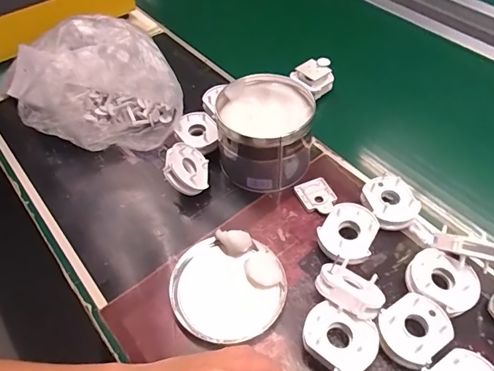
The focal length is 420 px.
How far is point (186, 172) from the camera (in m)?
0.551
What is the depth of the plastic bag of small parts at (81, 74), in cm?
63.5
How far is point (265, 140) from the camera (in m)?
0.526
